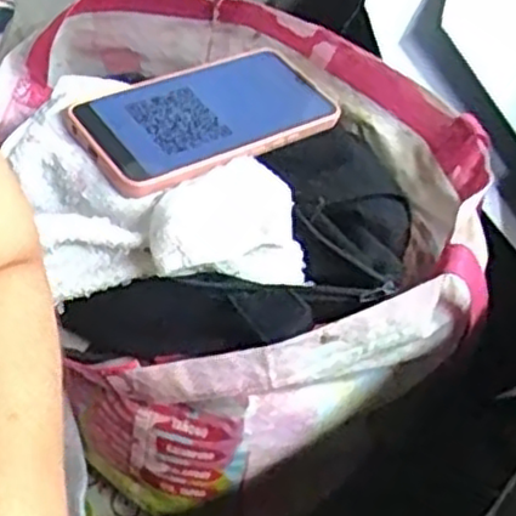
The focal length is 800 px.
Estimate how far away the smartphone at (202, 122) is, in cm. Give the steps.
Opposite edges: (93, 157), (313, 83)
Real span parallel to the image plane ≈ 14.3 cm
Span in pixels = sqrt((313 - 93)^2 + (157 - 83)^2) = 232 px
Distance from the camera = focal length * real span / span in pixels = 800 * 14.3 / 232 = 49.3 cm
